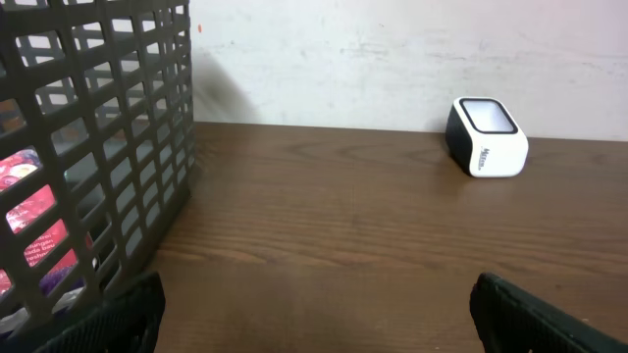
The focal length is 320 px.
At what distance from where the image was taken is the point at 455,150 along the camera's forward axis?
20.39 inches

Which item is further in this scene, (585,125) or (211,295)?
(585,125)

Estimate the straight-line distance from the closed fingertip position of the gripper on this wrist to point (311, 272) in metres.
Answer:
0.22

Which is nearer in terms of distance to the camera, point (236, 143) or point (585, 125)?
point (236, 143)

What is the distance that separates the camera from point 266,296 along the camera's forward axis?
0.28 meters

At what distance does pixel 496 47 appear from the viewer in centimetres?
54.0

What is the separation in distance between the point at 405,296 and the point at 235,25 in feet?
1.56

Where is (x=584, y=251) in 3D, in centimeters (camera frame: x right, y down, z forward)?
(30.1, 8.4, 35.5)

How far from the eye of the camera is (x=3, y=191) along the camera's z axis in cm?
13.8

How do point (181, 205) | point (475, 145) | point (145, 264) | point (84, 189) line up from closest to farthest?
point (84, 189) → point (145, 264) → point (181, 205) → point (475, 145)

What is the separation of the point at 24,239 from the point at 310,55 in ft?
1.57

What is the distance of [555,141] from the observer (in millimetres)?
610

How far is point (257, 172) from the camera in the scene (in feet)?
1.50

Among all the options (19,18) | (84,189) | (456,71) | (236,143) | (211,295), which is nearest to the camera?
(19,18)

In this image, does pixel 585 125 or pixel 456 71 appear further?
pixel 585 125

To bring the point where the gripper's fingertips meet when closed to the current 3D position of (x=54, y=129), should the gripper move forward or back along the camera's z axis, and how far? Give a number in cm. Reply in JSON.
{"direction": "forward", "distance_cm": 6.2}

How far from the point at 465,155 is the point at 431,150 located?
0.239 feet

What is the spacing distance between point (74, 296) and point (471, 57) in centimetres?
61.7

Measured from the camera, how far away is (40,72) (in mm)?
147

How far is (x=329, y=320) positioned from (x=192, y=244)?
0.16 metres

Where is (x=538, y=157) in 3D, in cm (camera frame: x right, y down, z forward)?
(38.5, -3.4, 54.8)

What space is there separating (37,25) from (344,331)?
0.27 meters

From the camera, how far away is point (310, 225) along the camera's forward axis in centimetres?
36.7

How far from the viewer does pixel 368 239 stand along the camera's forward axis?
0.35 m

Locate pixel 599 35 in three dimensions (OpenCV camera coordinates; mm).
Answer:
(474, -237, 530)

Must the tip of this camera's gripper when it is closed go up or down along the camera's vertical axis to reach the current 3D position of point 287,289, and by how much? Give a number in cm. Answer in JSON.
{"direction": "down", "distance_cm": 7.0}

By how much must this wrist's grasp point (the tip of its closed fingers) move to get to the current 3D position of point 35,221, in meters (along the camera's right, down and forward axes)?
(-0.137, -0.012, 0.059)
